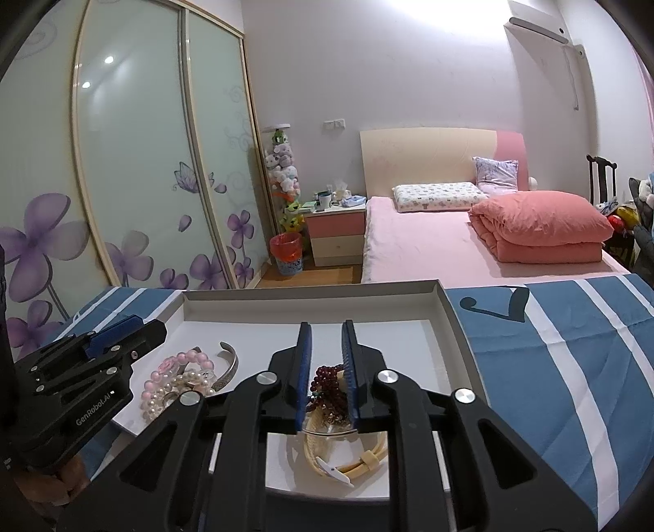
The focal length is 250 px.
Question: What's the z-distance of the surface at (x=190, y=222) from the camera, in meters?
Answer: 1.27m

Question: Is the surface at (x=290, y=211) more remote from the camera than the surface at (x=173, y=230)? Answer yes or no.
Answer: yes

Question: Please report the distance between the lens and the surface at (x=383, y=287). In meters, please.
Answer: 0.26m

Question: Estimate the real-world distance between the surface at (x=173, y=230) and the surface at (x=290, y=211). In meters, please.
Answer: 1.03m

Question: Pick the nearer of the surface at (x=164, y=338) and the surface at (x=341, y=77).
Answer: the surface at (x=164, y=338)

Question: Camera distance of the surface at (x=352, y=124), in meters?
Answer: 1.82m

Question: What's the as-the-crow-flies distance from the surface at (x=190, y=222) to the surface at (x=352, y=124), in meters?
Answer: 1.44m

